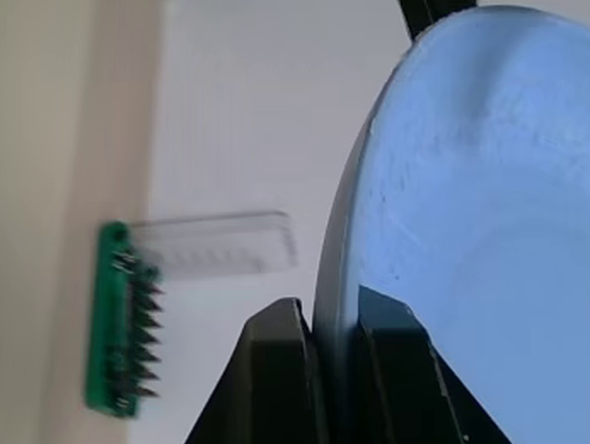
**How far away does point (587, 135) sit from the point where this was shot?
a) 651 mm b) 346 mm c) 184 mm d) 98 mm**
c) 184 mm

**How far away does point (566, 434) sit from the point where this was shot?
a) 71 mm b) 141 mm c) 100 mm d) 50 mm**
b) 141 mm

**How far away does point (142, 362) sit from the point where this was shot?
a) 560 mm b) 884 mm c) 1395 mm d) 2202 mm**
a) 560 mm

